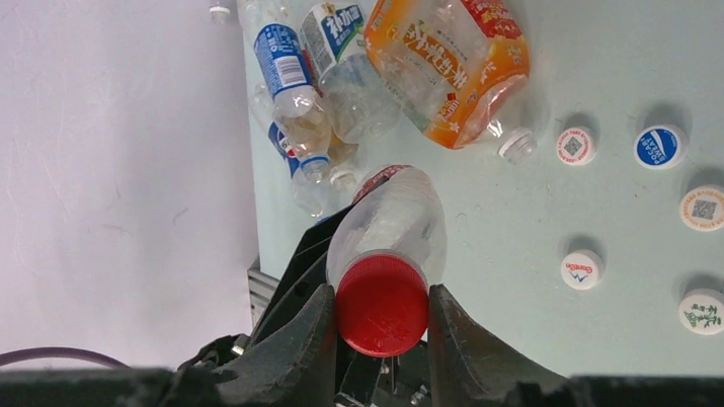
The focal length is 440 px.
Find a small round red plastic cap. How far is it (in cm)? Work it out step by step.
Position in the image: (381, 298)
Endpoints: (382, 255), (382, 356)
Span in the image = 356 - 255 = 101 px
Actual span ≈ 3.2 cm
Depth = focal length × actual span / span in the image = 440 × 3.2 / 101 = 13.9 cm
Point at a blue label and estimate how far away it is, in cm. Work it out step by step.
Position in the image: (283, 63)
Endpoints: (260, 65), (301, 50)
Span in the image = √((301 - 260)² + (65 - 50)²) = 44 px
Actual span ≈ 4.6 cm
Depth = focal length × actual span / span in the image = 440 × 4.6 / 44 = 46.0 cm
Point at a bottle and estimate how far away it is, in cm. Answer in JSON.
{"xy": [390, 243], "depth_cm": 15.5}
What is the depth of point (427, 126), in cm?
39.8
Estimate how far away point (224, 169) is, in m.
0.769
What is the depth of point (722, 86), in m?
0.271
